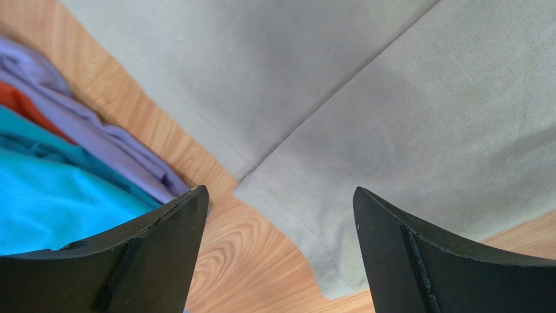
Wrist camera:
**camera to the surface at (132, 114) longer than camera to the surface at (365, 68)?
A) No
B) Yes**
B

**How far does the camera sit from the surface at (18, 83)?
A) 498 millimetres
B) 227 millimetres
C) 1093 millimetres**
B

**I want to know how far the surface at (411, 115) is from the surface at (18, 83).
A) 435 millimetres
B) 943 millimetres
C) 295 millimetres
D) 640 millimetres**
C

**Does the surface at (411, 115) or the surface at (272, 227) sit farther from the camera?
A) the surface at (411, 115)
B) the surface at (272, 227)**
B

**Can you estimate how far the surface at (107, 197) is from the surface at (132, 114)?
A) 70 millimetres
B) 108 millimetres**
A

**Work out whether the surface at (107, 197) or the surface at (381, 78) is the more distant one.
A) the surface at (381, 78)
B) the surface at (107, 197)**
B

